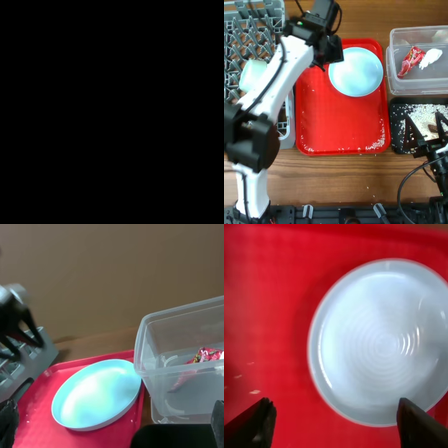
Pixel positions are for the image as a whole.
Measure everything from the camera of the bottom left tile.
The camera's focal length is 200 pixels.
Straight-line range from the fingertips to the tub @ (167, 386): 18.7 cm.
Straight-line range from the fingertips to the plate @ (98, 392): 32.3 cm.
